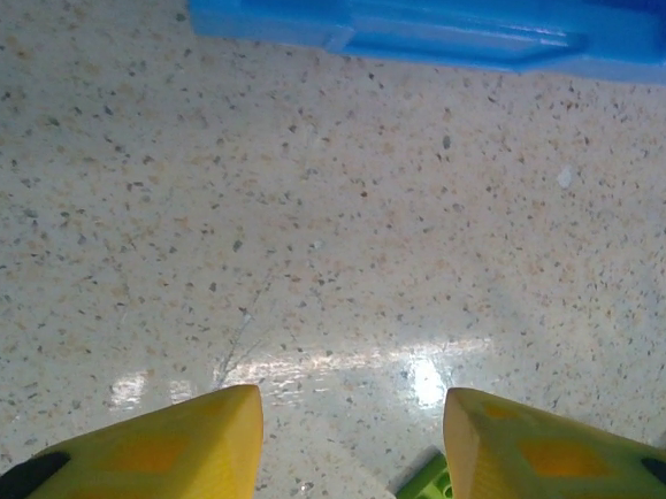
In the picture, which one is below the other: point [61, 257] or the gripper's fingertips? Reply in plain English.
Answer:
In the picture, the gripper's fingertips are below point [61, 257].
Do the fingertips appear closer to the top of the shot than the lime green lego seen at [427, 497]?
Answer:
Yes.
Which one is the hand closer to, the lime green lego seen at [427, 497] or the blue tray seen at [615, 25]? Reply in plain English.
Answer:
Looks like the blue tray.
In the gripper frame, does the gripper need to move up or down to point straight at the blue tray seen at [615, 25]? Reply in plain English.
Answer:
It's up in the gripper's frame.
